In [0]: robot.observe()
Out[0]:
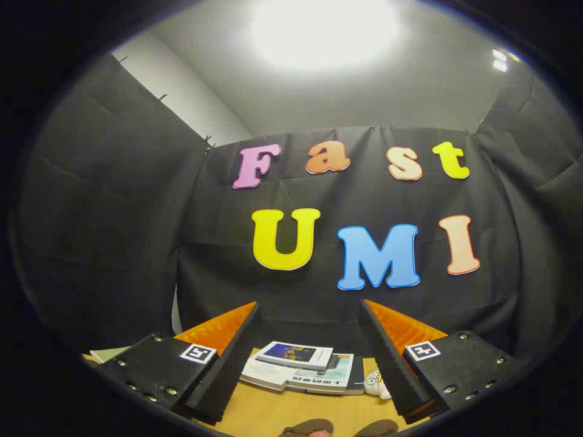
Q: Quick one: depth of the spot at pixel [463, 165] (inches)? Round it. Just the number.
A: 29
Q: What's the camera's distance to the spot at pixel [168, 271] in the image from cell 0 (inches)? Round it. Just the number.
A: 37
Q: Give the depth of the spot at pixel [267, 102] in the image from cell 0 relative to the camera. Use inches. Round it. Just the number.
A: 79
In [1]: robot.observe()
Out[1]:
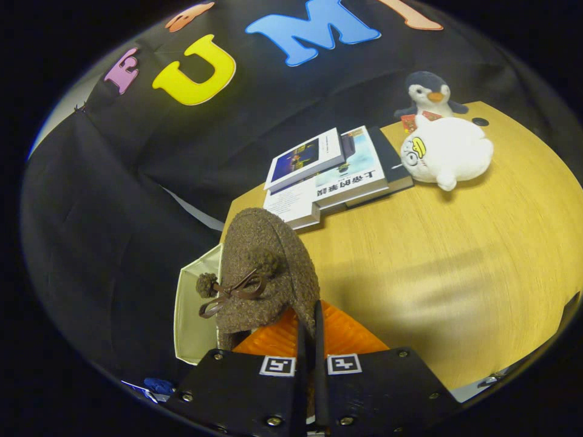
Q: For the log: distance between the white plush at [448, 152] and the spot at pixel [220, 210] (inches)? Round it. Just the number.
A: 42
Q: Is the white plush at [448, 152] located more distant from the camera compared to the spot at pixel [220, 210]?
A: No.
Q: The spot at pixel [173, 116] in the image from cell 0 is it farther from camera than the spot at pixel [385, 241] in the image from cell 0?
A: Yes.
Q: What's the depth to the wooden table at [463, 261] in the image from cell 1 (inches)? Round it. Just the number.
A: 9
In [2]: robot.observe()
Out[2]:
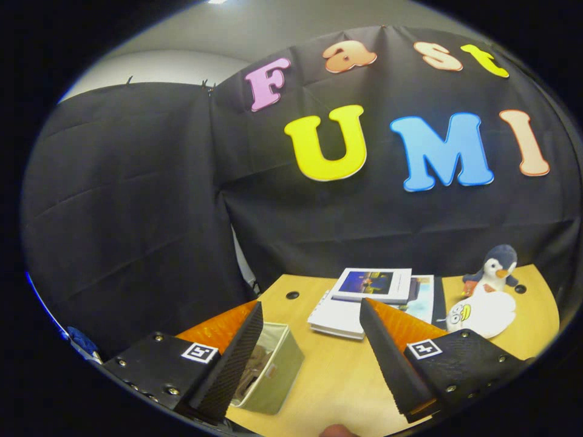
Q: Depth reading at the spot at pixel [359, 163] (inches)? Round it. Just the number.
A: 27
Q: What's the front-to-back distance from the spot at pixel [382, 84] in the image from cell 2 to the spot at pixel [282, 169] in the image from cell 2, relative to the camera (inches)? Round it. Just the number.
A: 13
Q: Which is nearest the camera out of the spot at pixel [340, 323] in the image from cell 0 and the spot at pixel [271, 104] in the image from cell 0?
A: spot at pixel [340, 323] in the image from cell 0
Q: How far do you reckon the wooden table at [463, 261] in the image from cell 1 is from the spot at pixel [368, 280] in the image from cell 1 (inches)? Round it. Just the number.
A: 7
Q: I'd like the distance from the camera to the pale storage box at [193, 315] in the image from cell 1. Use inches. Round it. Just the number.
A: 15
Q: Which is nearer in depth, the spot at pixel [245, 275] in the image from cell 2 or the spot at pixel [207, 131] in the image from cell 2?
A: spot at pixel [207, 131] in the image from cell 2
